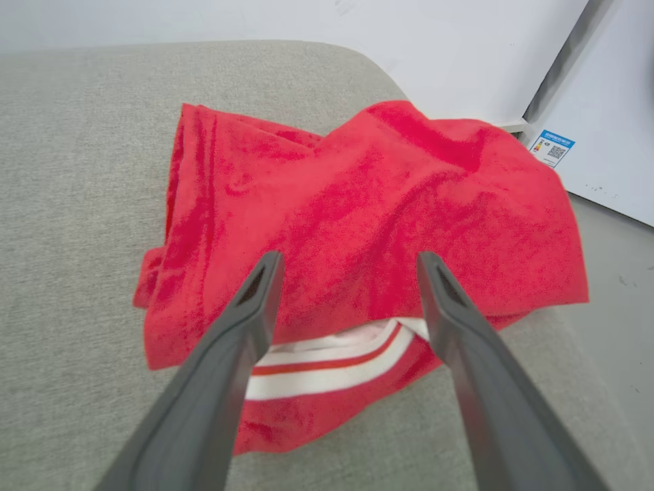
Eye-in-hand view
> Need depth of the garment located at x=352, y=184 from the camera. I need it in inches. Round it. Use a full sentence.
Measured from the camera, the garment located at x=352, y=184 is 6 in away.
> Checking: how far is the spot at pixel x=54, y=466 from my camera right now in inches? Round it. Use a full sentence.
The z-distance from the camera to the spot at pixel x=54, y=466 is 5 in.
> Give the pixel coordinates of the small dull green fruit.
No small dull green fruit in view, so I can't say.
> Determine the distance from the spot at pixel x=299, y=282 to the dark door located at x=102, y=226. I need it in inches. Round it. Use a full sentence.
I don't see the dark door anywhere in the frame.
